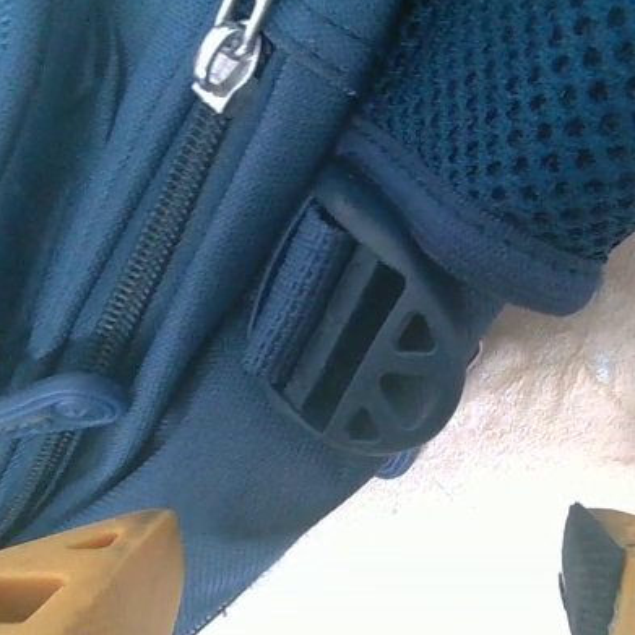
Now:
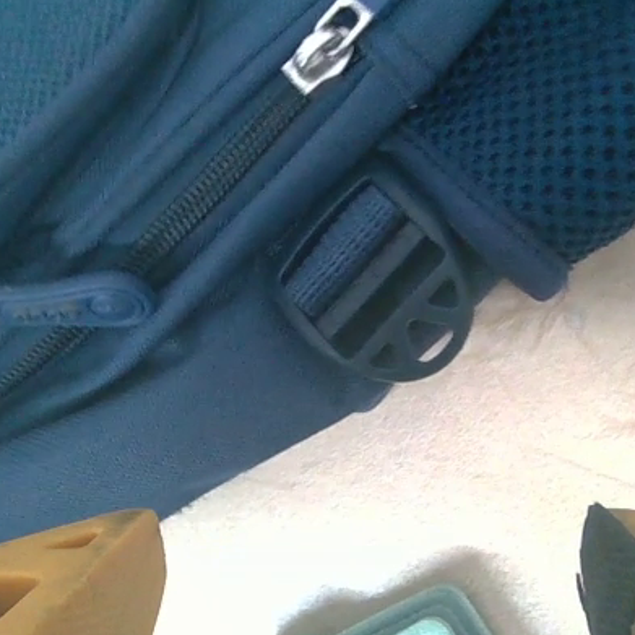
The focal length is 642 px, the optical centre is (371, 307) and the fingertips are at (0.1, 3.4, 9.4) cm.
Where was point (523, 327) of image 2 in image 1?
[537, 387]
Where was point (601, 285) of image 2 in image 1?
[628, 322]
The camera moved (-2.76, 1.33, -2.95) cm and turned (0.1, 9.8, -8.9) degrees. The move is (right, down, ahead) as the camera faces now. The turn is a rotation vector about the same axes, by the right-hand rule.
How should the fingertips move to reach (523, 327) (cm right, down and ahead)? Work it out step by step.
Same point in image 1: (537, 387)
Lens distortion: small
Corrected for the turn = (537, 387) rotated by (-0.1, -9.8, 8.9) degrees = (410, 402)
Shift in x = 410 − 523 = -113 px
Pixels from centre = 410 − 371 = 39 px
Depth = (focal length × move right − pixels from centre × move ahead) / shift = (642 × (-2.76) − 39 × (-2.95)) / (-113) = (-1771.92 − (-115.05)) / (-113) = -1656.87 / (-113) = 14.7 cm
Right of the camera = (x − centre x) × depth / focal length = (523 − 371) × 14.7 / 642 = 3.5 cm
Down from the camera = (y − centre y) × depth / focal length = (327 − 307) × 14.7 / 642 = 0.5 cm
From the fingertips = (right, down, depth) − fingertips = (3.5, 0.5, 14.7) − (0.1, 3.4, 9.4) = (3.4, -2.9, 5.3) cm
Would the fingertips close on that exact spot? no
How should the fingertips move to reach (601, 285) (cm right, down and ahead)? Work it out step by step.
Same point in image 1: (628, 322)
Lens distortion: small
Corrected for the turn = (628, 322) rotated by (-0.1, -9.8, 8.9) degrees = (503, 352)
Shift in x = 503 − 601 = -98 px
Pixels from centre = 503 − 371 = 132 px
Depth = (focal length × move right − pixels from centre × move ahead) / shift = (642 × (-2.76) − 132 × (-2.95)) / (-98) = (-1771.92 − (-389.4)) / (-98) = -1382.52 / (-98) = 14.1 cm
Right of the camera = (x − centre x) × depth / focal length = (601 − 371) × 14.1 / 642 = 5.1 cm
Down from the camera = (y − centre y) × depth / focal length = (285 − 307) × 14.1 / 642 = -0.5 cm
From the fingertips = (right, down, depth) − fingertips = (5.1, -0.5, 14.1) − (0.1, 3.4, 9.4) = (5.0, -3.9, 4.7) cm
Would the fingertips close on that exact spot? no
